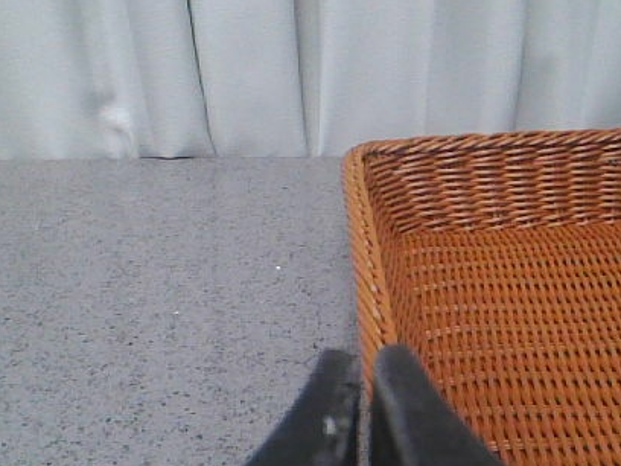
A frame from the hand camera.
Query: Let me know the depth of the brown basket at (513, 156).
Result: Depth: 49 centimeters.
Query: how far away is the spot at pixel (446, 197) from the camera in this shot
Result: Around 50 centimeters.
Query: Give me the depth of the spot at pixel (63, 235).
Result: About 54 centimeters from the camera.
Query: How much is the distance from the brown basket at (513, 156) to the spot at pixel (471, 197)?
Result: I'd say 4 centimeters.
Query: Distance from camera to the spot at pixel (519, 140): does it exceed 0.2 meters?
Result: Yes
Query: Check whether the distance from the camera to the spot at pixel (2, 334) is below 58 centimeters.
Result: Yes
